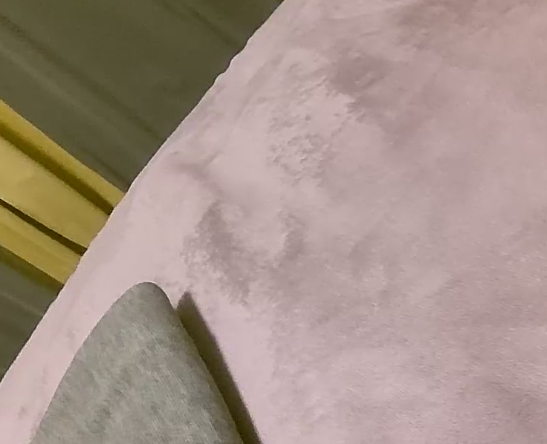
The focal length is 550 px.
The camera is separated from point (207, 246) by 0.298 m.
The segment joining point (513, 429) and point (111, 183) has a length of 1.071 m.
The depth of point (112, 263) is 0.404 m.
Point (355, 175) is at a depth of 0.236 m.
Point (355, 175) and point (207, 246) are 0.099 m apart.
From the look of it, point (513, 429) is 0.127 m from the camera.
The depth at point (505, 378) is 0.137 m.
